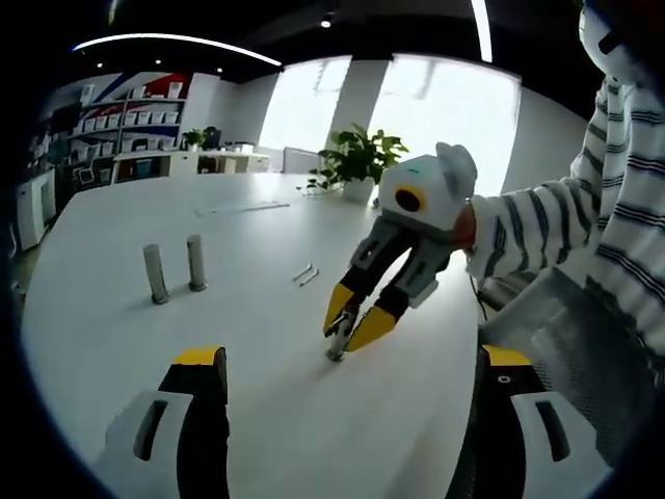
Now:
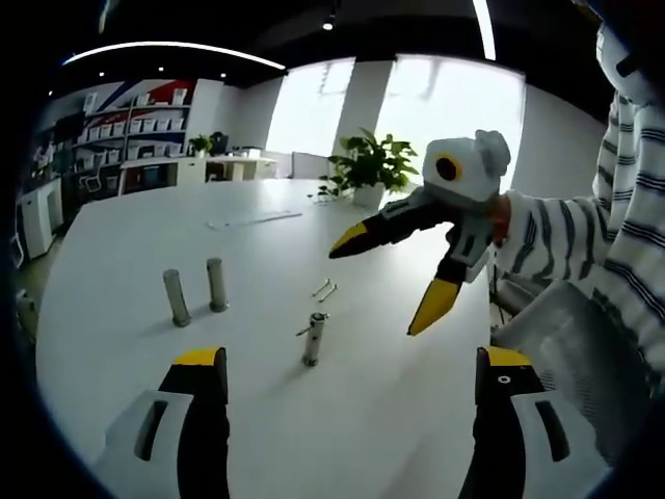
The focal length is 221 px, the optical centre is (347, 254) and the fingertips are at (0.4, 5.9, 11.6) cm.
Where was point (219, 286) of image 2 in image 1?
[199, 265]
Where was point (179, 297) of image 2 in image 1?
[159, 276]
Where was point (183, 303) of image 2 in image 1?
[162, 281]
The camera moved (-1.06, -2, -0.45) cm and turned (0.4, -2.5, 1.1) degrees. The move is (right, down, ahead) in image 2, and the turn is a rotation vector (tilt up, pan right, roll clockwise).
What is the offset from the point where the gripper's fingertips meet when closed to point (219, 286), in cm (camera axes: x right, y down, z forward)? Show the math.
Same point in image 1: (199, 265)
Lens distortion: too large to triangulate
Depth by eye ≈ 22.4 cm
Right of the camera ≈ -14.8 cm
Down from the camera ≈ 3.7 cm
From the fingertips = (right, down, depth) - fingertips = (-14.8, 3.7, 22.4) - (0.4, 5.9, 11.6) = (-15.2, -2.2, 10.8) cm
Would the fingertips close on that exact spot? no
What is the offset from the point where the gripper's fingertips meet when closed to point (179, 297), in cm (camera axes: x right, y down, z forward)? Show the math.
Same point in image 1: (159, 276)
Lens distortion: too large to triangulate
Depth by eye ≈ 18.3 cm
Right of the camera ≈ -18.0 cm
Down from the camera ≈ 4.6 cm
From the fingertips = (right, down, depth) - fingertips = (-18.0, 4.6, 18.3) - (0.4, 5.9, 11.6) = (-18.4, -1.3, 6.7) cm
Would the fingertips close on that exact spot? no
